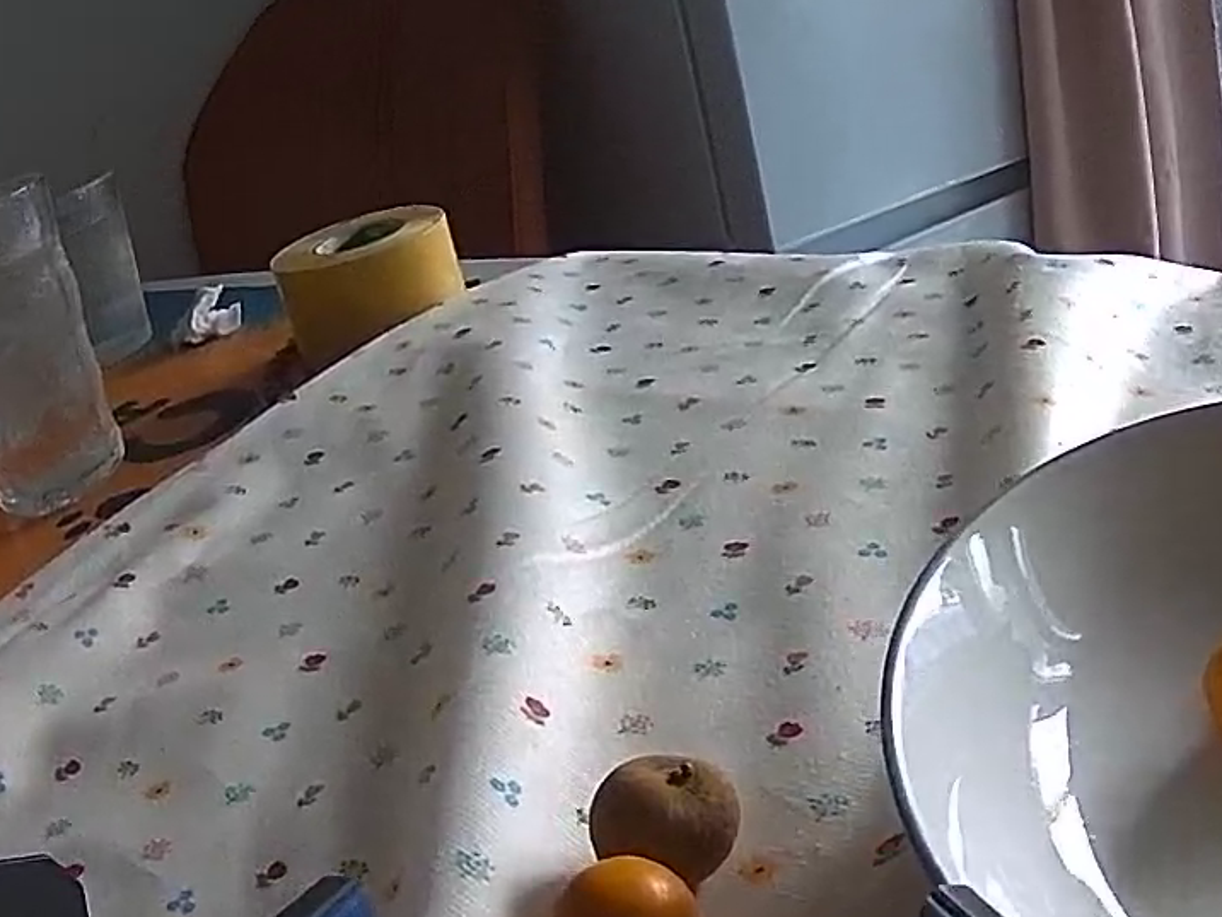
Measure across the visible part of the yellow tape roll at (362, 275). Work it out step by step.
True span ~ 7.6 cm
Opposite edges: (288, 315), (450, 234)
Apparent span = sqrt((450 - 288)**2 + (315 - 234)**2) = 181 px
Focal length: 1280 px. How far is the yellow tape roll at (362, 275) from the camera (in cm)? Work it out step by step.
Distance from the camera = focal length * true span / apparent span = 1280 * 7.6 / 181 = 53.7 cm
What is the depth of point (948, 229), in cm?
109.4
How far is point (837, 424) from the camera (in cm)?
38.0
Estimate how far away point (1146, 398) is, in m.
0.357
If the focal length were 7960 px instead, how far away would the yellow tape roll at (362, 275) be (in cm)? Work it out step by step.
Distance from the camera = focal length * true span / apparent span = 7960 * 7.6 / 181 = 334.2 cm
